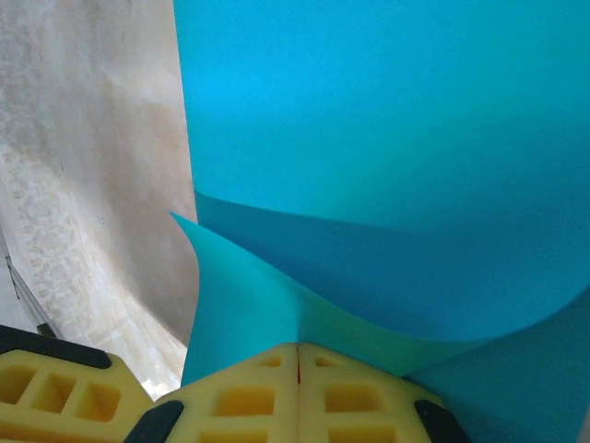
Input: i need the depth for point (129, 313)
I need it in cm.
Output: 19
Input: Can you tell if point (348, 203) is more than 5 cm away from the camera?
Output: Yes
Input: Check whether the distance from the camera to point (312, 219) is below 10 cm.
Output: Yes
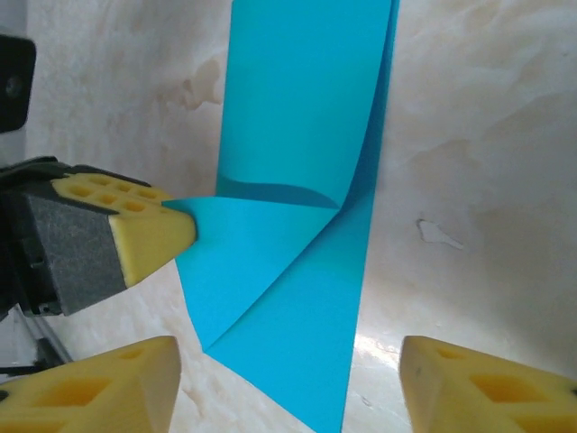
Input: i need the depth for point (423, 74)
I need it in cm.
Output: 12
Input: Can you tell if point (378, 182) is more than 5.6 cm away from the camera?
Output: Yes
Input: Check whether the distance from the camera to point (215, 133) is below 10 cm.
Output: No
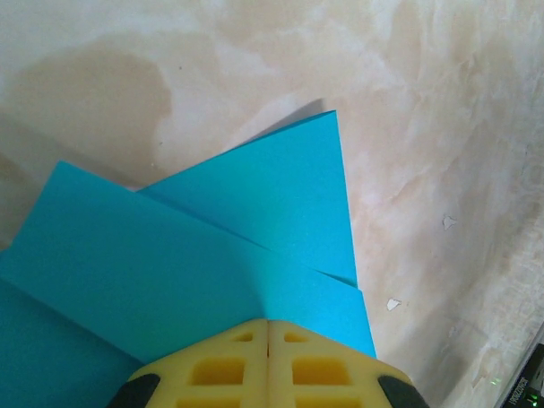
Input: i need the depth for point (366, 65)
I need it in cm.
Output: 10
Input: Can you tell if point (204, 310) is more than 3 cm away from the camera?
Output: Yes
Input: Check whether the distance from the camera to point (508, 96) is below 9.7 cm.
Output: No
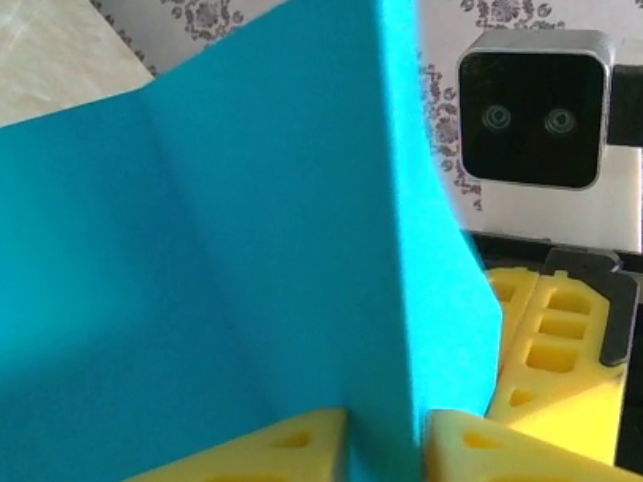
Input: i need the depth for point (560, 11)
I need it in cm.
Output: 63
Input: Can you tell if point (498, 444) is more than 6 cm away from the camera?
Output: Yes
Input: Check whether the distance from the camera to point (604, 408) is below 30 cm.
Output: Yes
